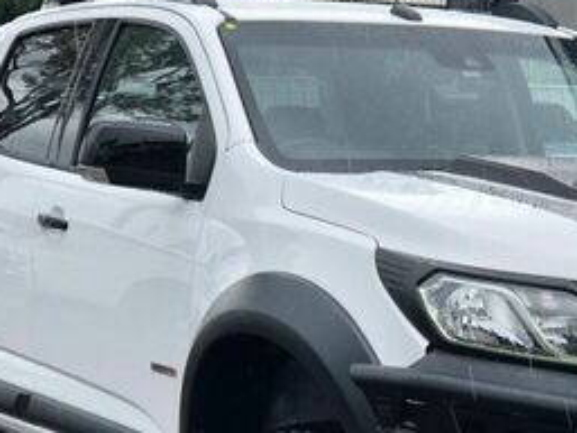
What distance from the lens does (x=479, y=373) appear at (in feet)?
13.2

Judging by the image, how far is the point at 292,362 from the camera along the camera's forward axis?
4743 millimetres

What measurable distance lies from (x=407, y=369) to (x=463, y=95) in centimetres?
153

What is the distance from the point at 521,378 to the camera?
13.1 feet

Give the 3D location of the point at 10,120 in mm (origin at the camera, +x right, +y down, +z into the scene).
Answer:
(-962, -332, 6391)

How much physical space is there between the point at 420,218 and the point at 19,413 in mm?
2084

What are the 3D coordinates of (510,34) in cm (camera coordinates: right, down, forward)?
(72, -59, 583)

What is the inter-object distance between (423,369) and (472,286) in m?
0.23

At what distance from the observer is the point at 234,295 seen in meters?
4.73

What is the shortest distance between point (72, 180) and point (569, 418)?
91.2 inches

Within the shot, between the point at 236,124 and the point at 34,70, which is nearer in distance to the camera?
the point at 236,124

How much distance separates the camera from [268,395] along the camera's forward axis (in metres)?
4.88

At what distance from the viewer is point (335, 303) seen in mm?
4425

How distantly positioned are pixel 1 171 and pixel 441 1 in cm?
162

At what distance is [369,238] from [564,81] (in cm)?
154

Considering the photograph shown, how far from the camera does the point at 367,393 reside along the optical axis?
421cm

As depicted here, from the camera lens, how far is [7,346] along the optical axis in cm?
601

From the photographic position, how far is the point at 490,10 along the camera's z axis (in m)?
6.36

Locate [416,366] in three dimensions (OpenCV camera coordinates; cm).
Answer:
(29, 35, 413)
